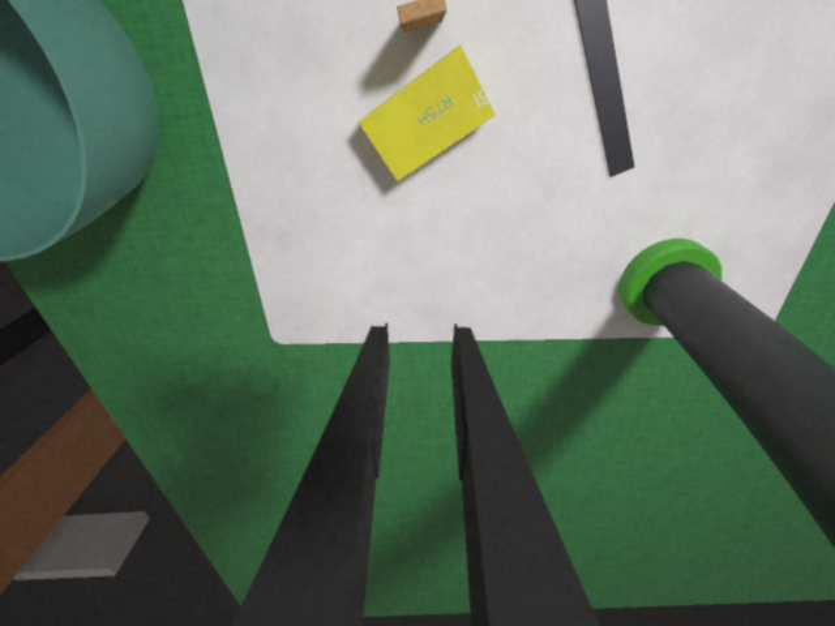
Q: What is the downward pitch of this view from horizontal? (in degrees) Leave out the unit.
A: 59
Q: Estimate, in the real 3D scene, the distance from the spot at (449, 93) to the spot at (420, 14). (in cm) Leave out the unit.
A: 6.3
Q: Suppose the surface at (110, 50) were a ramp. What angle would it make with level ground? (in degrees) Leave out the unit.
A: 82
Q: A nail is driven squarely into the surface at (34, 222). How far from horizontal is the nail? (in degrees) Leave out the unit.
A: 7
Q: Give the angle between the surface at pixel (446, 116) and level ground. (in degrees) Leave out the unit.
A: 0
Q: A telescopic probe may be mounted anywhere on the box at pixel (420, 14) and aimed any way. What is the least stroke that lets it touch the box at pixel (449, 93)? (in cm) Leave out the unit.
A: 1.9
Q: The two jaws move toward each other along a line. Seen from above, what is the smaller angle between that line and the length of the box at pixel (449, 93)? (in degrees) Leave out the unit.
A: 33
